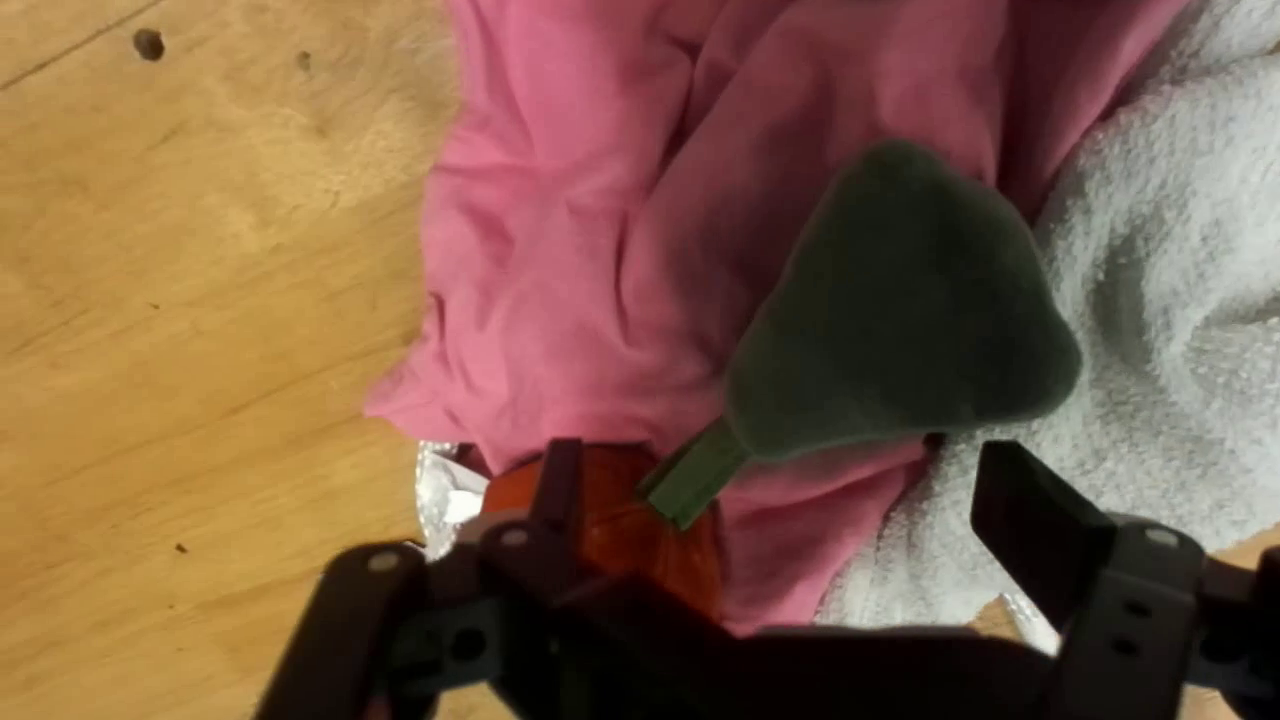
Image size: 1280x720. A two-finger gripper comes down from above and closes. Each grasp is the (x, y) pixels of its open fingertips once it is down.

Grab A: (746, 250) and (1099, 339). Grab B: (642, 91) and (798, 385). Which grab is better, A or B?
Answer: A

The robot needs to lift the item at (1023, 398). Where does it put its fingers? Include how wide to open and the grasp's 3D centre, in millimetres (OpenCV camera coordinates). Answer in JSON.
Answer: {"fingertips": [[721, 283], [1105, 298]], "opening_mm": 90, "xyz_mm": [64, -19, 183]}

